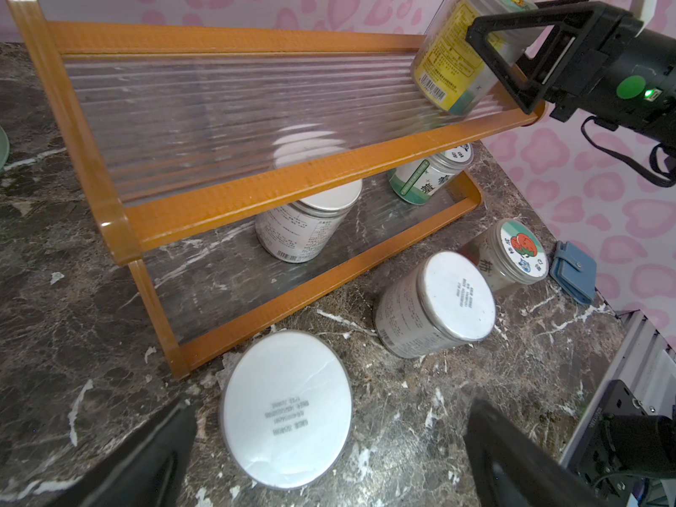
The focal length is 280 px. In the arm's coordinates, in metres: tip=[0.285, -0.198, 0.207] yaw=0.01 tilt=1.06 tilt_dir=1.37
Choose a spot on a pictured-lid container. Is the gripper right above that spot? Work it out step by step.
Pictured-lid container: pixel (449, 66)
Going straight down, the gripper lands at: (275, 425)
Error right in the picture: about 0.122 m
Error up in the picture: about 0.275 m
Picture right, in the arm's axes = (cos(yaw), sin(yaw)) = (cos(0.01), sin(0.01)) = (1.000, 0.010)
Picture up, in the arm's axes = (-sin(yaw), cos(yaw)) = (-0.010, 1.000)
Move = error right * picture right + error up * picture up = 0.122 * (1.000, 0.010) + 0.275 * (-0.010, 1.000) = (0.119, 0.276) m
Goal = tip + move = (0.285, -0.198) + (0.119, 0.276) = (0.404, 0.078) m
Length of the move = sqrt(0.119^2 + 0.276^2) = 0.301 m
Lined up (within 0.02 m)? 0.301 >= 0.02, so no
